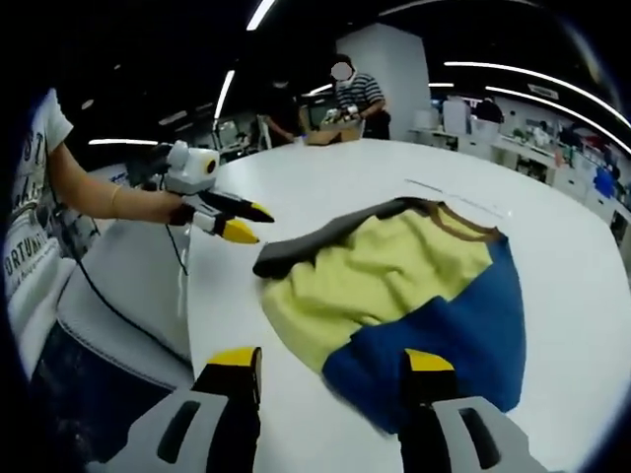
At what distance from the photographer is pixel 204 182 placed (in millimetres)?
268

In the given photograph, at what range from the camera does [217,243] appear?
0.384m

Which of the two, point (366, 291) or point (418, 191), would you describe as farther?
point (418, 191)

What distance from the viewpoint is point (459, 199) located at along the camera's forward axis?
0.395m

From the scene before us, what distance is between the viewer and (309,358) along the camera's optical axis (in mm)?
172

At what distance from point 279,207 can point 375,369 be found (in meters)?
0.415

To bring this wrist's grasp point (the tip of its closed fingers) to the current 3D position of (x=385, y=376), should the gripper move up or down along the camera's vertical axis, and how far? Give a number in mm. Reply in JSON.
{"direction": "down", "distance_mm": 31}

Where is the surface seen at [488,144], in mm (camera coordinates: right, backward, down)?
(1728, -1498, -1143)

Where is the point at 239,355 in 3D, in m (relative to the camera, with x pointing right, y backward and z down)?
(-0.043, -0.090, 0.052)

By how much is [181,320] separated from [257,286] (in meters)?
0.135

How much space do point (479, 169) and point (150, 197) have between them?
926mm

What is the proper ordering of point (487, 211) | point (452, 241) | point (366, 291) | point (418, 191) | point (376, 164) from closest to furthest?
point (366, 291), point (452, 241), point (487, 211), point (418, 191), point (376, 164)

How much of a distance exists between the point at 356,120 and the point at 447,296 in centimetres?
159.9

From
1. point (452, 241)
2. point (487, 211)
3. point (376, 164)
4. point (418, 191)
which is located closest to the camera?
point (452, 241)

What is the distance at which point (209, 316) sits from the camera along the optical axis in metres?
0.233

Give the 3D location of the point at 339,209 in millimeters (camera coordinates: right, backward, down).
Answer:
(28, -416, -85)

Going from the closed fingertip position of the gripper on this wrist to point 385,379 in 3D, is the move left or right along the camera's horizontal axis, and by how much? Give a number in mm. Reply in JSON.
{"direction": "right", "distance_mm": 30}

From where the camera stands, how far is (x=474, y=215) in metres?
0.335

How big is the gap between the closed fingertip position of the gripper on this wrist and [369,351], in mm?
29

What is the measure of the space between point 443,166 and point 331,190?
0.439 meters

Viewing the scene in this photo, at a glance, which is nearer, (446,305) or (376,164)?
(446,305)

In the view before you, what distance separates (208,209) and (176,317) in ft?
0.537

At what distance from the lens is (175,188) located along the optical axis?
0.244 meters

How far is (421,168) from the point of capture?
23.83 inches

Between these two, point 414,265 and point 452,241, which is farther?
point 452,241

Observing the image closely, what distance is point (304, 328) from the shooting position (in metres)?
0.193

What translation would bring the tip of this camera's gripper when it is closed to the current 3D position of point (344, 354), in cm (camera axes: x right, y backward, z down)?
(0.4, -2.4, 2.6)
